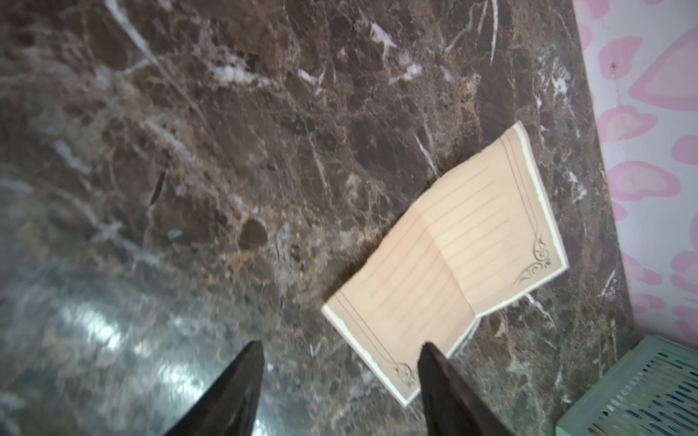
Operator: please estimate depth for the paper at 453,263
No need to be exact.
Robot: around 194 mm
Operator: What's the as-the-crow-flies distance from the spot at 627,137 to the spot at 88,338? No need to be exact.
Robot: around 479 mm
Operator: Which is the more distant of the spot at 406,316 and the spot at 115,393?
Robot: the spot at 406,316
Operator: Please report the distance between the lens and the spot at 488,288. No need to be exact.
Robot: around 209 mm
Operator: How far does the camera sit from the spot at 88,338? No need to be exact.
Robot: around 114 mm
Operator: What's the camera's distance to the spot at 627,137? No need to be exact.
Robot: around 267 mm
